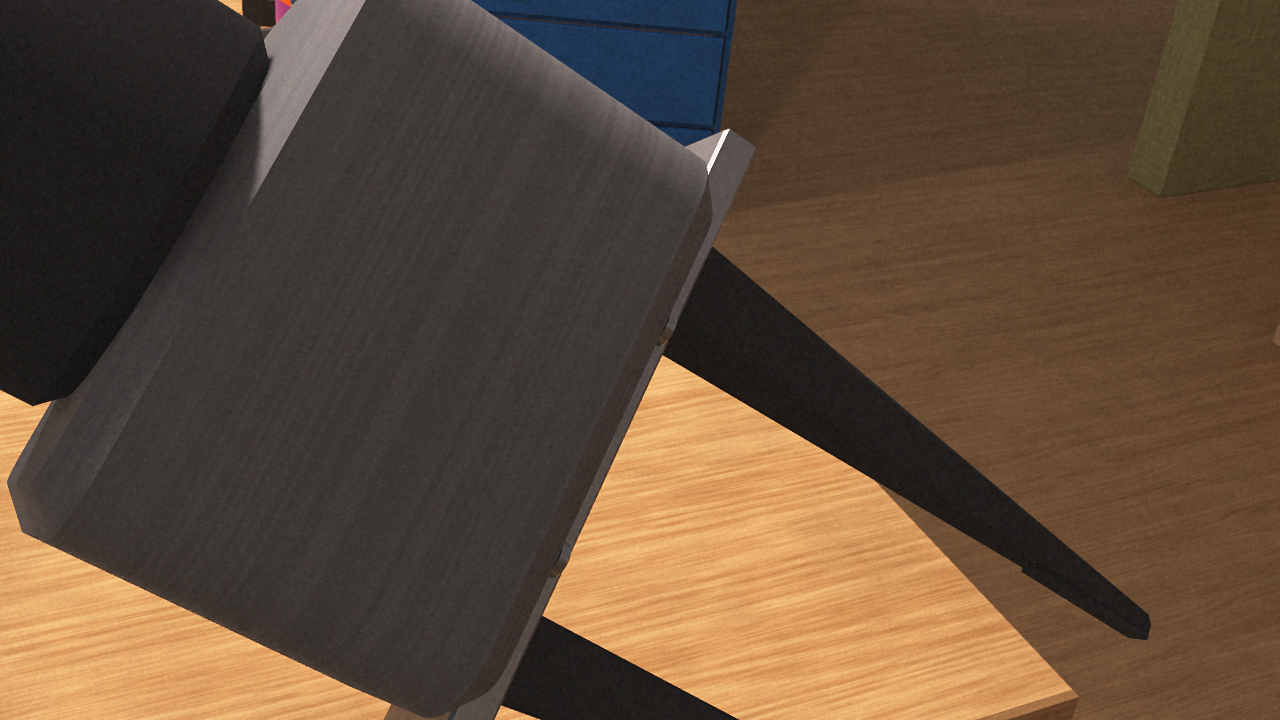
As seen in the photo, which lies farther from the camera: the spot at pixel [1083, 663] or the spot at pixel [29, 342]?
The spot at pixel [1083, 663]
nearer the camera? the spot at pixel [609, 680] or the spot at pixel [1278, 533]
The spot at pixel [609, 680]
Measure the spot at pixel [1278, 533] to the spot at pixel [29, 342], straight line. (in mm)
2126 millimeters
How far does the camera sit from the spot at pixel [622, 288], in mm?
192 millimeters
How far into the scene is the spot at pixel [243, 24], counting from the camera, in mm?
184 millimeters
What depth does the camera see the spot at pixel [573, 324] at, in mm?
189 millimeters
